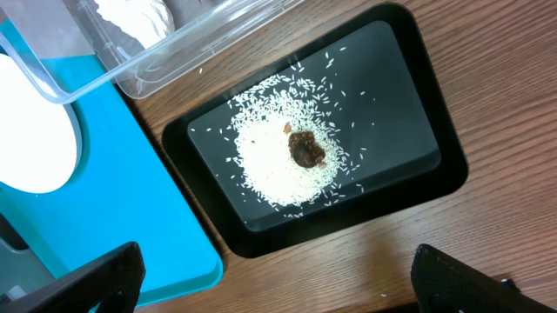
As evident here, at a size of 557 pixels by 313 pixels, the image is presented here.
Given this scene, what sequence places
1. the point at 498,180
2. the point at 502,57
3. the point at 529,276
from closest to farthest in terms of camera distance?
the point at 502,57, the point at 498,180, the point at 529,276

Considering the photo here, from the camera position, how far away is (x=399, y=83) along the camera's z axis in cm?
27.9

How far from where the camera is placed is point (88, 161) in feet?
1.259

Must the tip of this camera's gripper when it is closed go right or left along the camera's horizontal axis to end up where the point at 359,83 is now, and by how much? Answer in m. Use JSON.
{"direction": "right", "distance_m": 0.084}

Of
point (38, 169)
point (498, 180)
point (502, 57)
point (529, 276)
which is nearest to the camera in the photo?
point (502, 57)

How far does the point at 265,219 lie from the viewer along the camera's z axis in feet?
1.199

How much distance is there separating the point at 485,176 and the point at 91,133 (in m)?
0.472

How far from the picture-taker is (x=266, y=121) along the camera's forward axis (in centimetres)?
31.6

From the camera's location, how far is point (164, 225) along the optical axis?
0.400m

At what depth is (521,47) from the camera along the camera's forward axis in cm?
25.2

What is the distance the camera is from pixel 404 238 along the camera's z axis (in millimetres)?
340

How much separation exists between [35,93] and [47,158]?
0.296 feet

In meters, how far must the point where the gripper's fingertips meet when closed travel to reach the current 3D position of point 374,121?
0.237

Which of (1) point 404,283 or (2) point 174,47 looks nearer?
(2) point 174,47

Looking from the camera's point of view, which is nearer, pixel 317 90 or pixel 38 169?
pixel 317 90

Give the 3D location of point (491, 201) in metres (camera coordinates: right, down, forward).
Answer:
(0.235, 0.050, 0.305)

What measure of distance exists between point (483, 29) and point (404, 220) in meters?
0.209

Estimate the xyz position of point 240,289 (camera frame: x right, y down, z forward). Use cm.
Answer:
(-5.3, 20.0, 42.0)

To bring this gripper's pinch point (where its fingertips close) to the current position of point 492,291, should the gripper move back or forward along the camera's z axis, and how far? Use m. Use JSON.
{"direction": "back", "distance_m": 0.032}

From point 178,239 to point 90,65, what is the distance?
0.828ft

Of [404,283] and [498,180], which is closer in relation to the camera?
[498,180]

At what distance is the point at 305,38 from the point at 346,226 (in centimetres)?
20.7

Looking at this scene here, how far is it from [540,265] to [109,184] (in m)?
0.547

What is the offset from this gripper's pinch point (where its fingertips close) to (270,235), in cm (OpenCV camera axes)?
(-0.7, 6.8, 27.1)

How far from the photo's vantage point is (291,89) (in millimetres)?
299

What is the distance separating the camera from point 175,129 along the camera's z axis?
1.085 feet

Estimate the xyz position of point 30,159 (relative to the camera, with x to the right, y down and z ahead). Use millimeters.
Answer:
(-344, 6, 391)
